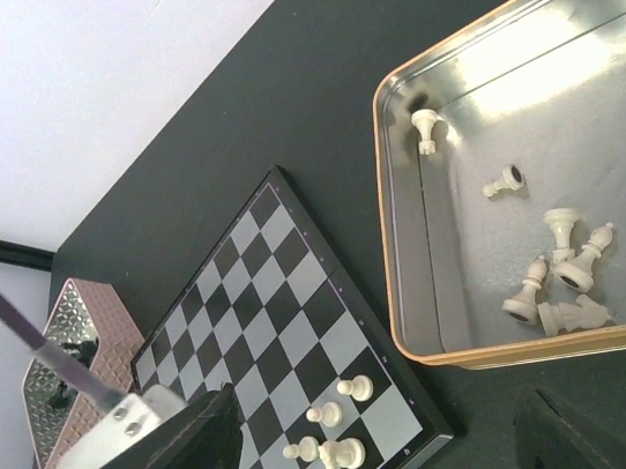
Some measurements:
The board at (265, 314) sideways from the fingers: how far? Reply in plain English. In the left-right direction, the board at (265, 314) is displaced from the claw by 0.087 metres left.
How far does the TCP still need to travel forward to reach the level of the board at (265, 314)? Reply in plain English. The fingertips would come level with the board at (265, 314) after a forward move of 0.237 metres.
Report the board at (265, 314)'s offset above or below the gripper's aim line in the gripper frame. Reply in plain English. The up/down move of the end effector in its own frame that lines it up with the board at (265, 314) is 0.130 metres down.
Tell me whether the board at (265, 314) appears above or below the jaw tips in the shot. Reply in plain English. The board at (265, 314) appears above the jaw tips in the shot.
